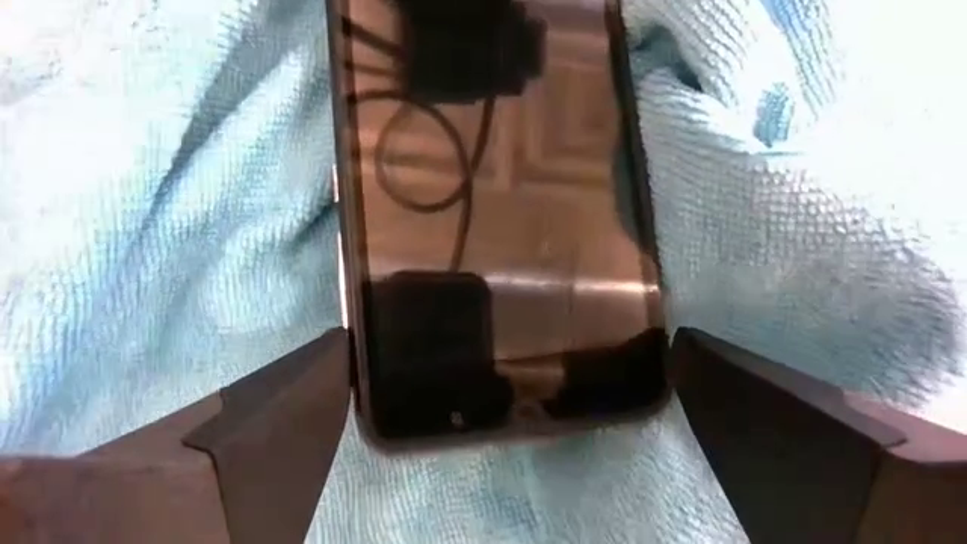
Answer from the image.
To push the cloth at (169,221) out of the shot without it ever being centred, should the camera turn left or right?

right

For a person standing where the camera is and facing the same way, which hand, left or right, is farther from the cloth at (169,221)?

right

